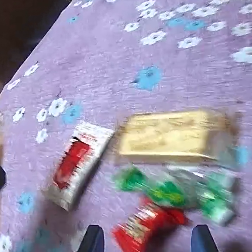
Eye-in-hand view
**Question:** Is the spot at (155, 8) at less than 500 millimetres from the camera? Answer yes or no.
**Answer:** Yes.

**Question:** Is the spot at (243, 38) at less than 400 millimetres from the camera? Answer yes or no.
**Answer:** Yes.

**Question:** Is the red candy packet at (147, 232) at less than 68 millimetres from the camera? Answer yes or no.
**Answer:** No.

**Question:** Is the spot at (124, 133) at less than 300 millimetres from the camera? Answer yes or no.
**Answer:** Yes.

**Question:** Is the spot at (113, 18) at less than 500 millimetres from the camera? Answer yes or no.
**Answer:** Yes.

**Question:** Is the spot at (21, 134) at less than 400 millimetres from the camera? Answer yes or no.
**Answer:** Yes.

